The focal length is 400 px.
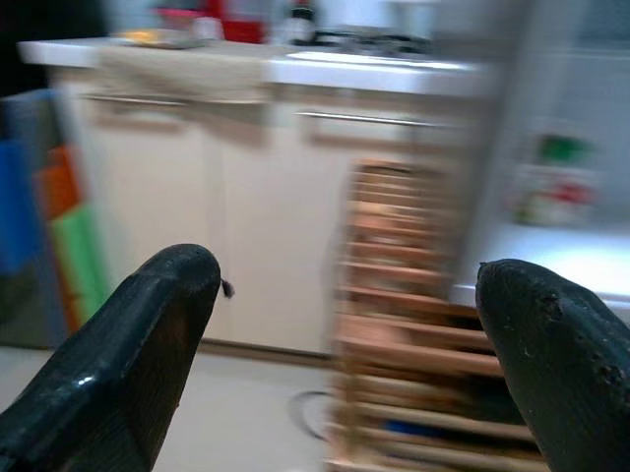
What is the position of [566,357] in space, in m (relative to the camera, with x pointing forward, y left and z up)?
(0.067, -0.042, -0.021)

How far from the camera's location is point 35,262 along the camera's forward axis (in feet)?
2.722

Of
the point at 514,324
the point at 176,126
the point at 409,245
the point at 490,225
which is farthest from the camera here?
the point at 176,126

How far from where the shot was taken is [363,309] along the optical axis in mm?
400

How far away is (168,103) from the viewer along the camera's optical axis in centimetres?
72.7

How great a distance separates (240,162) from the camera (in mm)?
769

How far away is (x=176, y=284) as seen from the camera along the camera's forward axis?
0.247ft

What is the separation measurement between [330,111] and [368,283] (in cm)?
39.0

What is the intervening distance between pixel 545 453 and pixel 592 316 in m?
0.029

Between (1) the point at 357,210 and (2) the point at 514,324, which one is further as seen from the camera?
(1) the point at 357,210

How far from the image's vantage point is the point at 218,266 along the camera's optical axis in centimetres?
10.1

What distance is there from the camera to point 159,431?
73 mm

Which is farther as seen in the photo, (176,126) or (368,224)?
(176,126)

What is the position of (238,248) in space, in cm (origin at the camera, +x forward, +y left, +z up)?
(85.2, 16.4, -3.8)

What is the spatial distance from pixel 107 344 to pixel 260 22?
1061mm

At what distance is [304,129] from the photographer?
0.728m

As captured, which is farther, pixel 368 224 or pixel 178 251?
pixel 368 224

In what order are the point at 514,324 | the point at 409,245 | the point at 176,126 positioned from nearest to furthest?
the point at 514,324, the point at 409,245, the point at 176,126

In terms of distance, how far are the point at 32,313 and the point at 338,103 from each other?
88.9 centimetres

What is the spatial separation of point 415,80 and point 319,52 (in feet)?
0.681

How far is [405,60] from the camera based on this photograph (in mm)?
718

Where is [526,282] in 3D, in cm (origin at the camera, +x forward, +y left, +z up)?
(8.0, -4.2, -1.1)

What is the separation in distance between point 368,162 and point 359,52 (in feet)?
0.851
